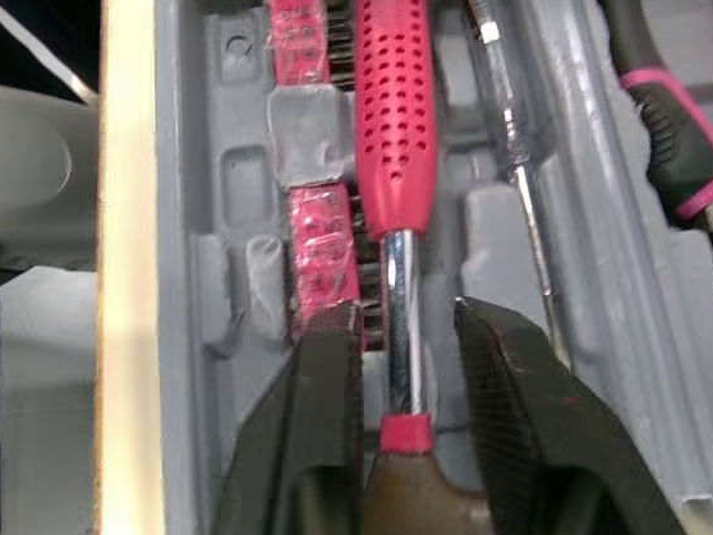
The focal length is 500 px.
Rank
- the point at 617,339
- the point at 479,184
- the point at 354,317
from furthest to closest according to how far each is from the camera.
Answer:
the point at 479,184 > the point at 617,339 > the point at 354,317

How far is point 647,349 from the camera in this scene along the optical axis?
0.389ft

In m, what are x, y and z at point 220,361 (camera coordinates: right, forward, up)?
(-0.036, 0.135, -0.025)

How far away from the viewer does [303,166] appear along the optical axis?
141 mm

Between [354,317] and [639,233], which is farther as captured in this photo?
[639,233]

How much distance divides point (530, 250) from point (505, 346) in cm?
6.4

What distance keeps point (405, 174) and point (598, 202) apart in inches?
2.02

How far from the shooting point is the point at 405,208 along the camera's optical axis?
4.92 inches

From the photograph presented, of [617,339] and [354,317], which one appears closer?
[354,317]

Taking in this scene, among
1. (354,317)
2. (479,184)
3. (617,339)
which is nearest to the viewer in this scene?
(354,317)

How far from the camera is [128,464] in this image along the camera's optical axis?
0.14 meters

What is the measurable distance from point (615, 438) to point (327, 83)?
122mm

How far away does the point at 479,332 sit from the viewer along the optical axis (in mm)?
86

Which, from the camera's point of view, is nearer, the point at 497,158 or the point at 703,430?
the point at 703,430

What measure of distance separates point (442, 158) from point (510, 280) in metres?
0.04

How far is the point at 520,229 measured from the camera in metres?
0.13

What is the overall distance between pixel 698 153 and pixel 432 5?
0.09m

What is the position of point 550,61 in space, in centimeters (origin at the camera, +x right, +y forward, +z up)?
(5.5, 14.0, 5.8)

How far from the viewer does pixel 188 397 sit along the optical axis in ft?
0.42

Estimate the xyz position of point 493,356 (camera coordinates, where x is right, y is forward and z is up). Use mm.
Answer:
(21, 76, -14)

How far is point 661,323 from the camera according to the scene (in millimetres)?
121

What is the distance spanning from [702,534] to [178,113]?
0.576 ft

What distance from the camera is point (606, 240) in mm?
126
